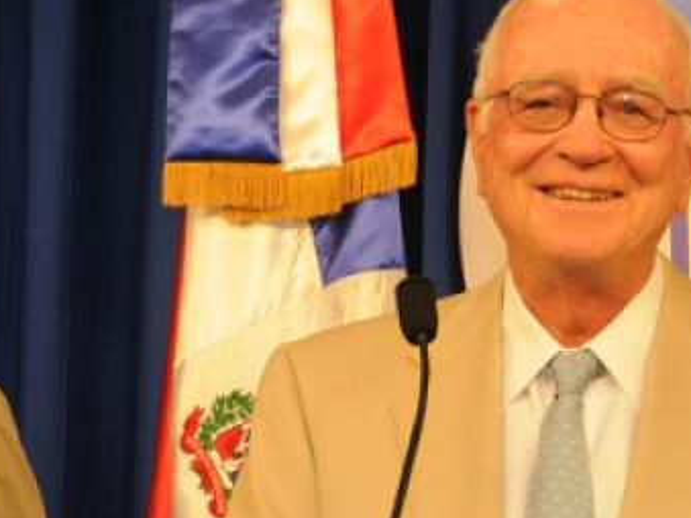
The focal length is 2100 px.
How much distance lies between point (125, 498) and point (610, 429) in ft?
4.88

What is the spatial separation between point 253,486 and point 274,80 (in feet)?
3.29

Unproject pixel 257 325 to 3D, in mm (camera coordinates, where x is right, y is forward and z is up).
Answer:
(-135, 3236, -102)

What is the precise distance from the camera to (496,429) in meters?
2.30

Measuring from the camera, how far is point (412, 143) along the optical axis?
3199mm

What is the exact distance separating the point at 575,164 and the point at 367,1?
3.14ft

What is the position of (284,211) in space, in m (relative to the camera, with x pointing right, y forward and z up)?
(-0.09, 3.22, 0.07)

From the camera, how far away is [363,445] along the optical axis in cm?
231

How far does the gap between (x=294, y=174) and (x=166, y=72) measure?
0.56 m

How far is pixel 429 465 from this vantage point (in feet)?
7.46

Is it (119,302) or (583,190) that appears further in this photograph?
(119,302)

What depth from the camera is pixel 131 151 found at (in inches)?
145

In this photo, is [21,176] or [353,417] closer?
[353,417]

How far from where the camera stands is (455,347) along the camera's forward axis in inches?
94.5

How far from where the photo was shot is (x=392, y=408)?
234 cm

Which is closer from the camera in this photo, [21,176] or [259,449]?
[259,449]

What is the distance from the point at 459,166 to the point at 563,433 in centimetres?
117

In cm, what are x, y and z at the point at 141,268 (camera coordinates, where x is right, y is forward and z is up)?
(-36, 365, -2)

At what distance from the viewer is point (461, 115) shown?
3.43 m

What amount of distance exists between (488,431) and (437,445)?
6cm

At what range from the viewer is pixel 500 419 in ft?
7.59
